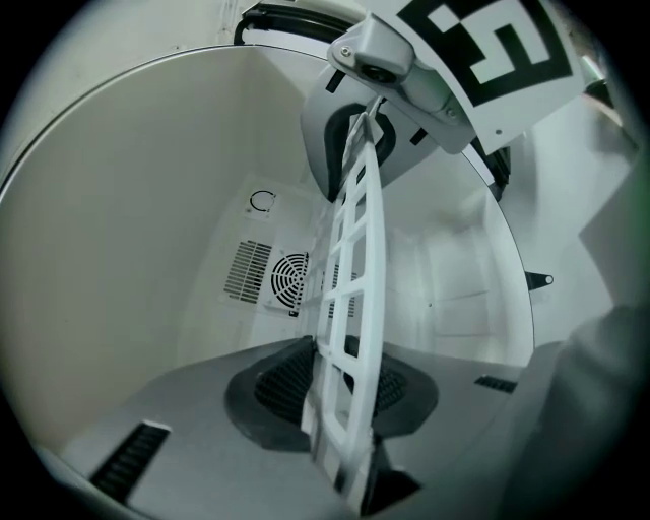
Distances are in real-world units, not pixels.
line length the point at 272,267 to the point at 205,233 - 10.3 centimetres.
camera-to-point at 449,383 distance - 4.1 centimetres.
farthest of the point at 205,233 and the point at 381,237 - The point at 205,233.
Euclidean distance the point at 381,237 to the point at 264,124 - 22.9 centimetres.
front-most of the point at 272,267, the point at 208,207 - The point at 208,207.
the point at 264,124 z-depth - 16.5 centimetres.
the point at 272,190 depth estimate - 26.0 centimetres.
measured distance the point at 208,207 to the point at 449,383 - 25.2 centimetres.
